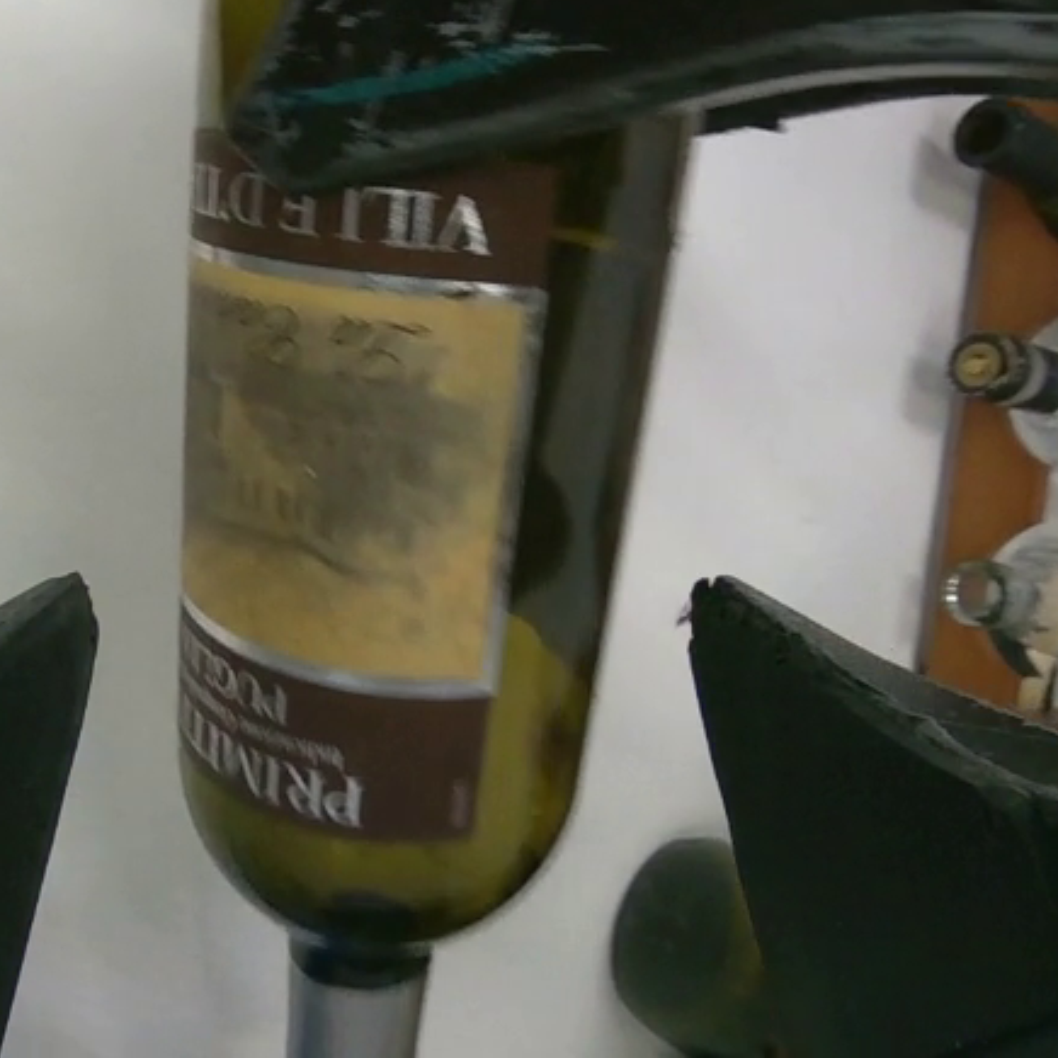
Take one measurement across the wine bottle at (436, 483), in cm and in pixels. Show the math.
True span ≈ 6.5 cm
Endpoints: (186, 465), (624, 497)
Apparent span = √((624 − 186)² + (497 − 465)²) = 439 px
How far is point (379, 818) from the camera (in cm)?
15.6
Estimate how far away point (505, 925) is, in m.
0.341
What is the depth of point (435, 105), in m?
0.116
